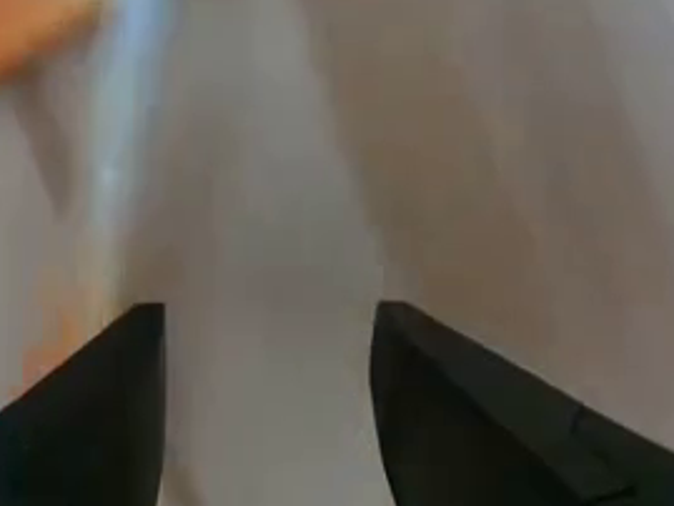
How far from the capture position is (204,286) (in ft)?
0.430

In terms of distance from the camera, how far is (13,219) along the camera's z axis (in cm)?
13.0

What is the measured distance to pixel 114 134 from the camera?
0.412 feet

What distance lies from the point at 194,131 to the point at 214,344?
35 mm

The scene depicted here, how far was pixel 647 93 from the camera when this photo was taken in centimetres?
12.0

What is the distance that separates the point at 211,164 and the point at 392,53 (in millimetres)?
32

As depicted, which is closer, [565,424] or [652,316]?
[565,424]

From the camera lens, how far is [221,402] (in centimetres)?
13.6

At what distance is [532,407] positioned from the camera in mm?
79

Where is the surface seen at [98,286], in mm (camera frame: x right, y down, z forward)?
(-40, 6, 132)

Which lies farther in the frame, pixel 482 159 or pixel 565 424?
pixel 482 159

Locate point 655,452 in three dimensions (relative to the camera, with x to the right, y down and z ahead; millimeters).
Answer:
(25, 16, 72)

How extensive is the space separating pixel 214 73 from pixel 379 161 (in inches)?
1.12

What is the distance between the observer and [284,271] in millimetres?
130

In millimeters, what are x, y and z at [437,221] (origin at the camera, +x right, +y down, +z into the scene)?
(14, -5, 126)

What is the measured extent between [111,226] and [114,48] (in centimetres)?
2.9

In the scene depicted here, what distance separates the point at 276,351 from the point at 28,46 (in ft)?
0.208

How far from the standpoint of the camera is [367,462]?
13.7 centimetres

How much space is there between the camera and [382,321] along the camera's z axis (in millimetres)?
103

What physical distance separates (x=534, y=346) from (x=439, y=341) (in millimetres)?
41
